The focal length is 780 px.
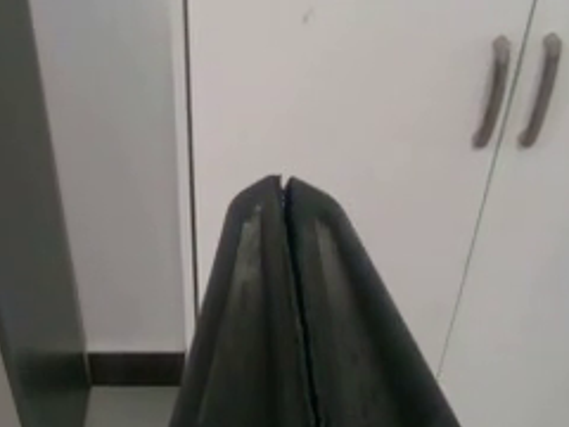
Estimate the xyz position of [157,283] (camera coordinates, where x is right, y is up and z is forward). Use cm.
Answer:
(-19.4, -10.6, 117.4)

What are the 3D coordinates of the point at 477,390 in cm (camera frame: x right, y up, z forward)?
(21.4, -20.0, 90.9)

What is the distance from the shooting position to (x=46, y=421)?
38.18 inches

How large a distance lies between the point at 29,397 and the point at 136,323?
341 mm

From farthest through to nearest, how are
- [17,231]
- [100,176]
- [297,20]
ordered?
[100,176]
[17,231]
[297,20]

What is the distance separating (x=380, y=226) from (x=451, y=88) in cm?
14.9

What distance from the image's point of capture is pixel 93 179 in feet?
3.448

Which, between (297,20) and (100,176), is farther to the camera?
(100,176)

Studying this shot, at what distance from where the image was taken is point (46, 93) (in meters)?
0.966

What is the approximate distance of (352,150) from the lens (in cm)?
69.7

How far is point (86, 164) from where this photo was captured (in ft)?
3.400

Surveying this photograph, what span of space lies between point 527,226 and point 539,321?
13.5 cm

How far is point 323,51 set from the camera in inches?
24.99

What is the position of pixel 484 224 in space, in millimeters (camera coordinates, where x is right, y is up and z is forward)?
(183, -11, 756)

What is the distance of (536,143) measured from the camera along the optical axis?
70.2 centimetres

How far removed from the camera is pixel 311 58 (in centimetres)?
63.8

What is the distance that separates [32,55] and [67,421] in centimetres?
52.1

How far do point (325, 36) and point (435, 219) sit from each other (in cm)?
21.7

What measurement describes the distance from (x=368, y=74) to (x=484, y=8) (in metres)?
0.100

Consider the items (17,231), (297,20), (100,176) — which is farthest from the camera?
(100,176)

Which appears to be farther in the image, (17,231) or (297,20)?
(17,231)

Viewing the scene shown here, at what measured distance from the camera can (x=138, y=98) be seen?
0.981 meters
